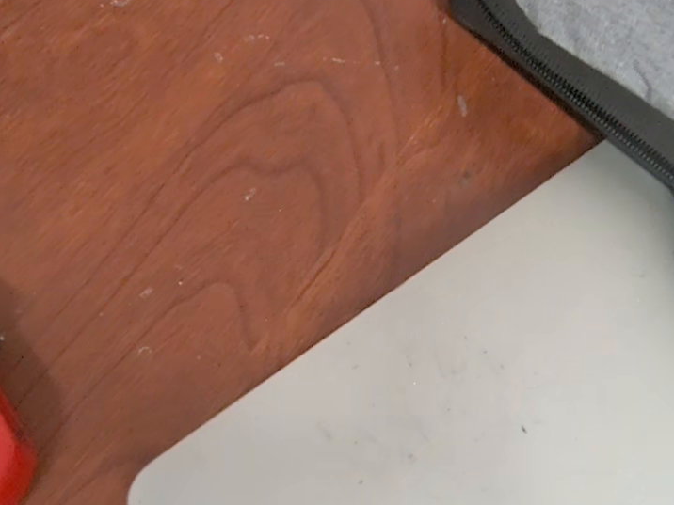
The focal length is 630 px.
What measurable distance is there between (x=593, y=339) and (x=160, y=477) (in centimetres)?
13.5

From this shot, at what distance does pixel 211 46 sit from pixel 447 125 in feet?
0.277

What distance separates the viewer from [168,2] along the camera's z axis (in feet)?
0.735

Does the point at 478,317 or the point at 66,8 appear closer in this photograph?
the point at 478,317

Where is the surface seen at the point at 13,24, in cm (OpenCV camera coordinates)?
(-9.8, -6.5, 21.1)

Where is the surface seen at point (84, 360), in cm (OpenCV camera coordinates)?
(-6.8, 2.9, 17.9)

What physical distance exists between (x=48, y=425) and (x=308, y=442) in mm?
68

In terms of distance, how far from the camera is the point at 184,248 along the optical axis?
0.195 m

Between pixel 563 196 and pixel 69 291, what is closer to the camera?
pixel 69 291

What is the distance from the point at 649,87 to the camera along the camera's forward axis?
205 mm

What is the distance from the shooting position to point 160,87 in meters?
0.212

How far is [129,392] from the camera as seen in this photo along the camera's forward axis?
0.178m

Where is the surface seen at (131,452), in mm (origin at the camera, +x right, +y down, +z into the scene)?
(-54, 51, 173)

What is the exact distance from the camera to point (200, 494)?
16.1cm

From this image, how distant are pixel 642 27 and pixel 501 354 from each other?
0.375 feet

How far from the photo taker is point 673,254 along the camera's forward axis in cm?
21.5

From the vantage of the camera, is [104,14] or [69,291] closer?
[69,291]

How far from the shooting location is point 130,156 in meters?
0.202

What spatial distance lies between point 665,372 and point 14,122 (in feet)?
0.709

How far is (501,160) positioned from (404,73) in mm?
46

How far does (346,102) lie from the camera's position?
0.224 metres
